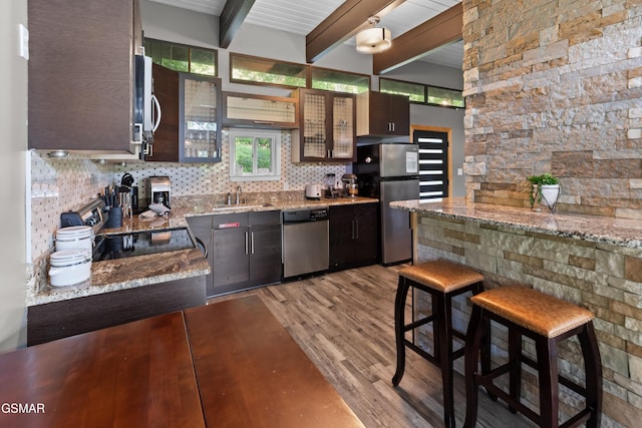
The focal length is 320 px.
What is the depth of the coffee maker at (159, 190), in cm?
351.6
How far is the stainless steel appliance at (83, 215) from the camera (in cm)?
216.6
